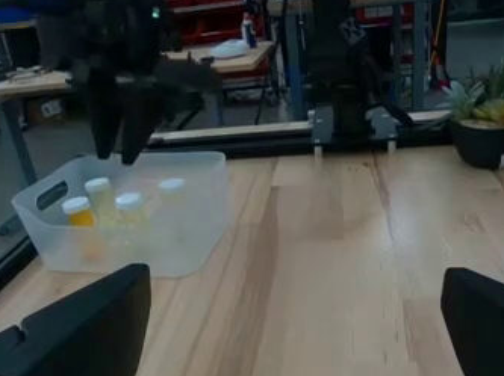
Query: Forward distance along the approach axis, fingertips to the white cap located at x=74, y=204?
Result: 0.372 m
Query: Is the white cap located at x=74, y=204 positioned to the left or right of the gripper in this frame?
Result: left
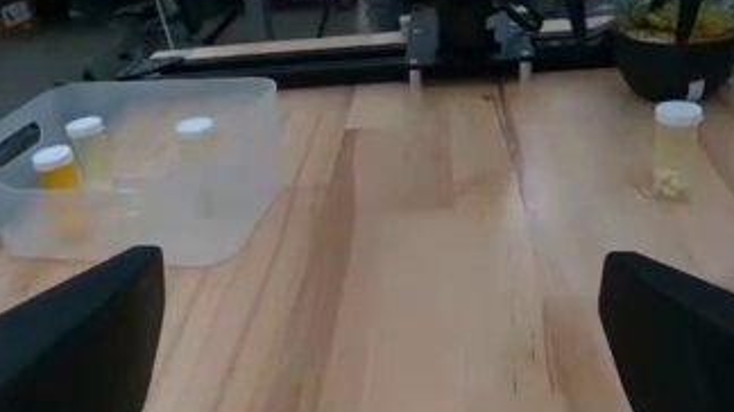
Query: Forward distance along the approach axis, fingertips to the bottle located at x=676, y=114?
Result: 0.344 m
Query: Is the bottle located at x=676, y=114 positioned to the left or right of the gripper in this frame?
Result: right
